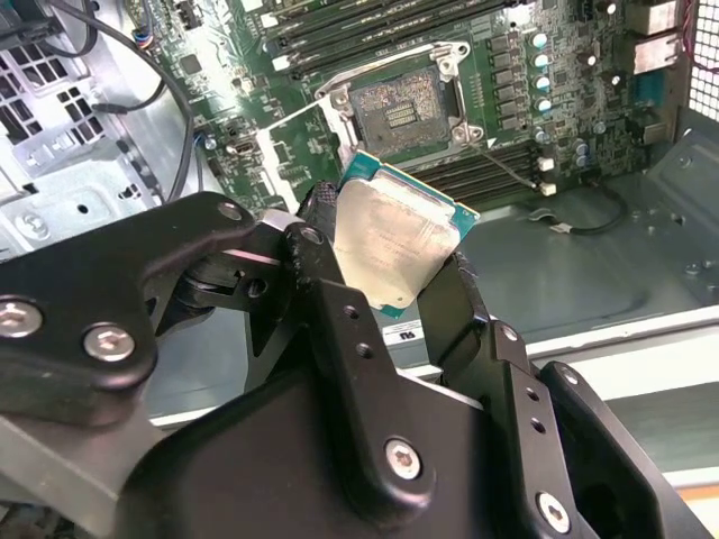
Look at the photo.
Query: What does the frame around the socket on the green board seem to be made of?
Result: Metal
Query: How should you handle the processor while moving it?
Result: Hold it gently by its edges and avoid touching the contacts on its underside.
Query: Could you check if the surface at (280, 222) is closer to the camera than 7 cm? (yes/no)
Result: no
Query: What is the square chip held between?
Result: Your black gripper fingers
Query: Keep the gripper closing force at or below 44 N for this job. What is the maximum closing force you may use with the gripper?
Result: 44 N
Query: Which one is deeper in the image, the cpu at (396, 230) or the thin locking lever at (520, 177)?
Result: the thin locking lever
